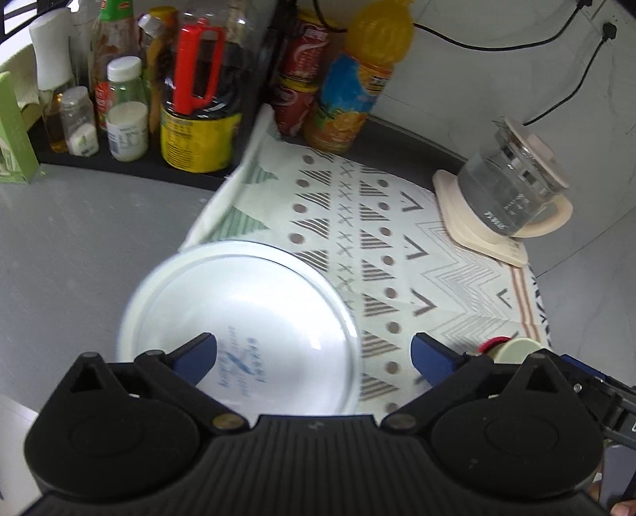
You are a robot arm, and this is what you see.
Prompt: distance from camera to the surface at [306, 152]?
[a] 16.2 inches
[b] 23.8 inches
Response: [a]

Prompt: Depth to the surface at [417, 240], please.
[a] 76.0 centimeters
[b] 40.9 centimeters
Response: [b]

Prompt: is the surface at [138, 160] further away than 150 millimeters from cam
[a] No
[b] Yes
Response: [b]

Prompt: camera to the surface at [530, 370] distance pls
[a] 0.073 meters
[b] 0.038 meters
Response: [a]

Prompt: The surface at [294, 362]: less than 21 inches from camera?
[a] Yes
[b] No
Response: [a]

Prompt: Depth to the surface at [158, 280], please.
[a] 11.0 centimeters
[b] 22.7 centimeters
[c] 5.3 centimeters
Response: [b]

